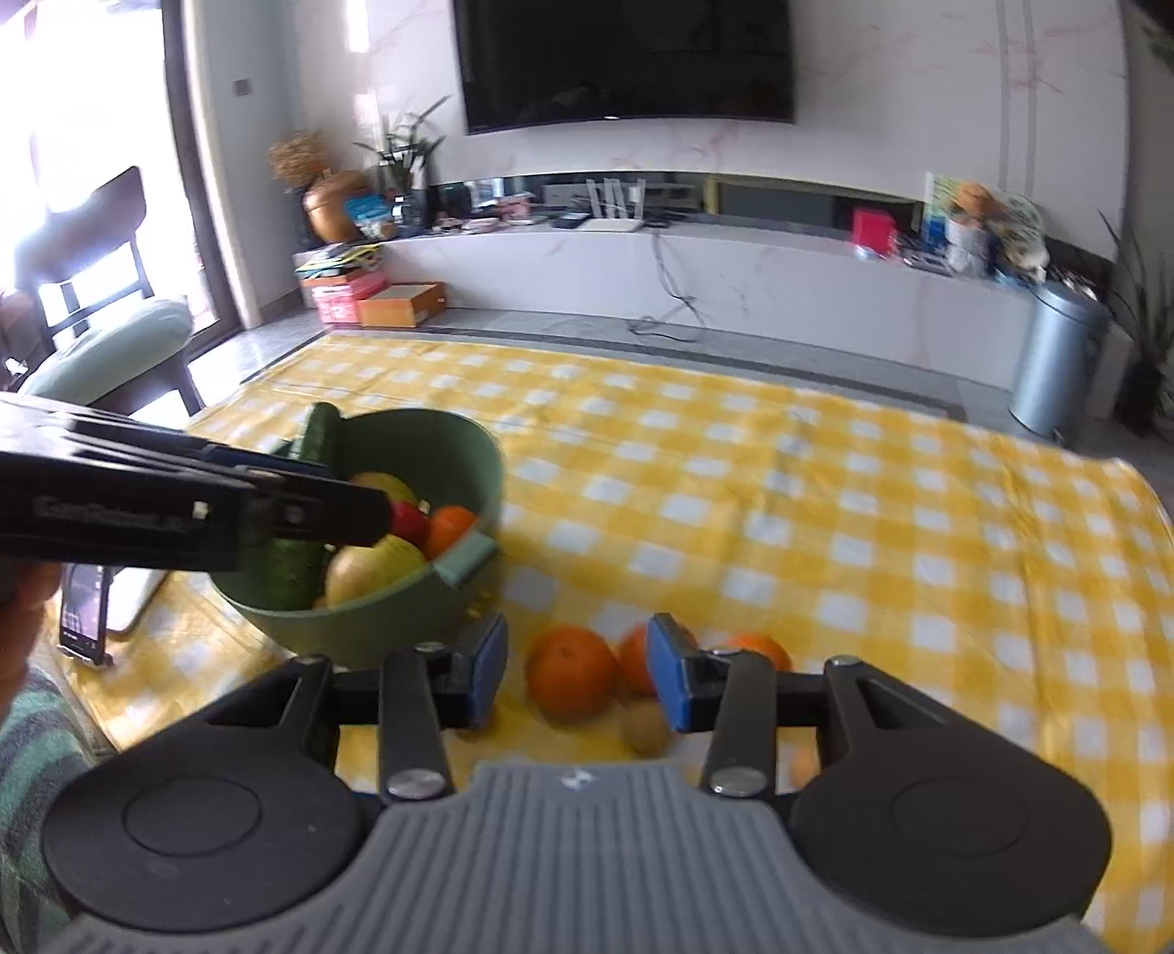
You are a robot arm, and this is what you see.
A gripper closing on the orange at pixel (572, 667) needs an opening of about 0.046 m.
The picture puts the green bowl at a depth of 0.379 m.
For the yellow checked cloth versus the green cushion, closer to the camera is the yellow checked cloth.
